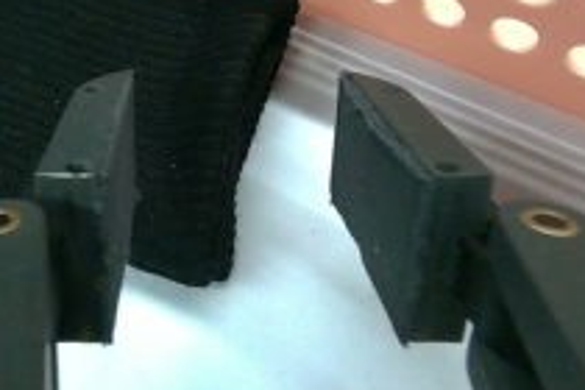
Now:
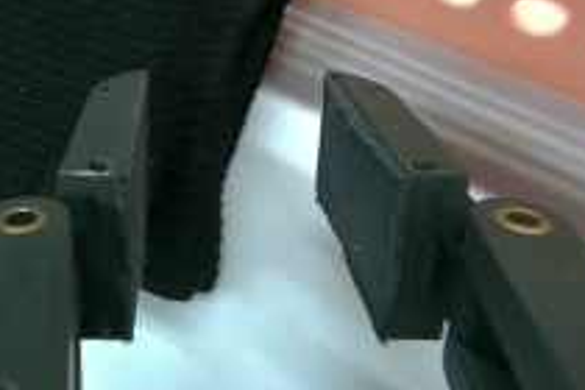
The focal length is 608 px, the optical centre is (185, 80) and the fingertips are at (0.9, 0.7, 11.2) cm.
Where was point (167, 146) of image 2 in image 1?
[188, 151]
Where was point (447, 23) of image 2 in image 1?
[436, 41]
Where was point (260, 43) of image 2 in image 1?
[269, 60]
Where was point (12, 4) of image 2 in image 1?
[45, 25]
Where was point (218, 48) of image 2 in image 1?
[232, 65]
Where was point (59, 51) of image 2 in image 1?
[89, 68]
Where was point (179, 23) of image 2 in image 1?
[196, 43]
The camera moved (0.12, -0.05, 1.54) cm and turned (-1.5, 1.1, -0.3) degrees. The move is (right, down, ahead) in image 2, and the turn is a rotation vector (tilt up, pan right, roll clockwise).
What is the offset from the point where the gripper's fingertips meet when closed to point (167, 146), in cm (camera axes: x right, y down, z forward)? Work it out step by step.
Match in image 1: (188, 151)
Lens distortion: small
Corrected for the turn = (188, 151) rotated by (1.5, -1.1, 0.3) degrees = (176, 135)
Parallax in y = 135 - 146 = -11 px
Pixels from centre = 135 - 80 = 55 px
Depth = (focal length * move down - pixels from centre * move ahead) / parallax = (608 * (-0.05) - 55 * 1.54) / (-11) = (-30.4 - 84.7) / (-11) = -115.1 / (-11) = 10.5 cm
Right of the camera = (x - centre x) * depth / focal length = (167 - 185) * 10.5 / 608 = -0.3 cm
Down from the camera = (y - centre y) * depth / focal length = (146 - 80) * 10.5 / 608 = 1.1 cm
From the fingertips = (right, down, depth) - fingertips = (-0.3, 1.1, 10.5) - (0.9, 0.7, 11.2) = (-1.2, 0.4, -0.7) cm
Between the fingers? yes
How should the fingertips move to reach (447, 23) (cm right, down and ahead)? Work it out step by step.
Match in image 1: (436, 41)
Lens distortion: small
Corrected for the turn = (436, 41) rotated by (1.5, -1.1, 0.3) degrees = (423, 27)
Parallax in x = 423 - 447 = -24 px
Pixels from centre = 423 - 185 = 238 px
Depth = (focal length * move right - pixels from centre * move ahead) / parallax = (608 * 0.12 - 238 * 1.54) / (-24) = (72.96 - 366.52) / (-24) = -293.56 / (-24) = 12.2 cm
Right of the camera = (x - centre x) * depth / focal length = (447 - 185) * 12.2 / 608 = 5.3 cm
Down from the camera = (y - centre y) * depth / focal length = (23 - 80) * 12.2 / 608 = -1.1 cm
From the fingertips = (right, down, depth) - fingertips = (5.3, -1.1, 12.2) - (0.9, 0.7, 11.2) = (4.4, -1.8, 1.0) cm
Between the fingers? maybe
